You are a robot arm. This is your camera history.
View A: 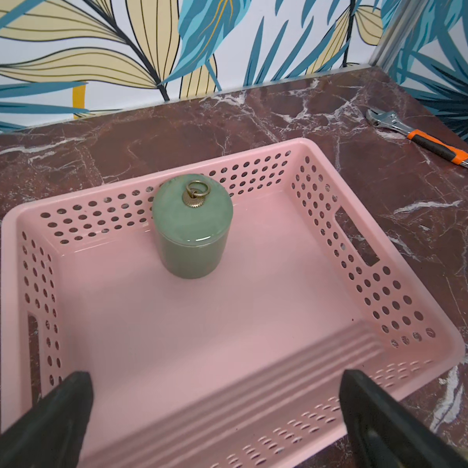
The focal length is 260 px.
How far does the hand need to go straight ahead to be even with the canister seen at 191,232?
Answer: 153 millimetres
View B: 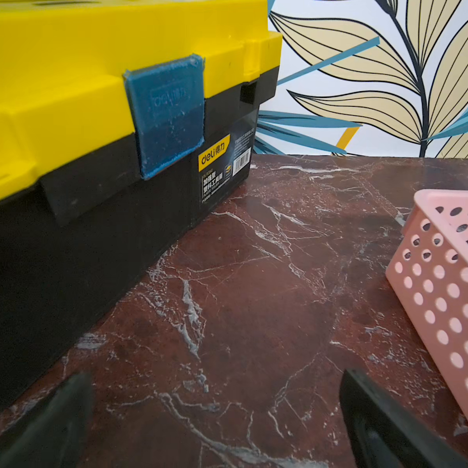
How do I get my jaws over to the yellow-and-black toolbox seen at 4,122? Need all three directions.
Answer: 79 millimetres to the left / 78 millimetres up / 43 millimetres forward
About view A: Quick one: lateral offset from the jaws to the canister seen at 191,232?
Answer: 21 millimetres to the left
